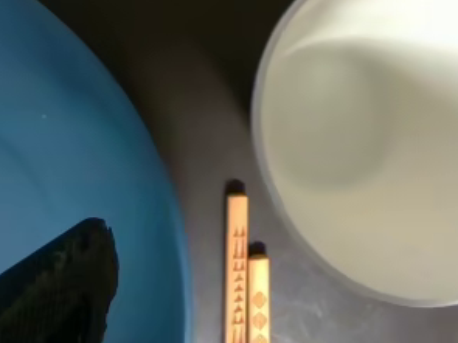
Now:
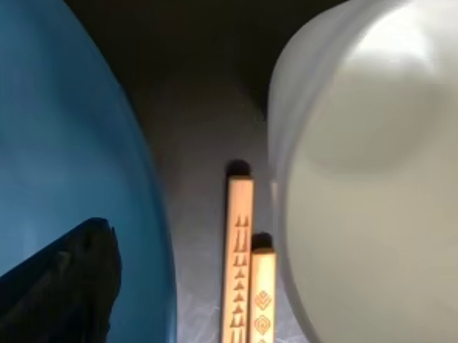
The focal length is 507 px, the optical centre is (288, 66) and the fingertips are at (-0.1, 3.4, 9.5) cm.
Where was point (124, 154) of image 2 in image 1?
[140, 165]
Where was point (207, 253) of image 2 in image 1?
[210, 262]
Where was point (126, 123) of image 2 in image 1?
[142, 138]
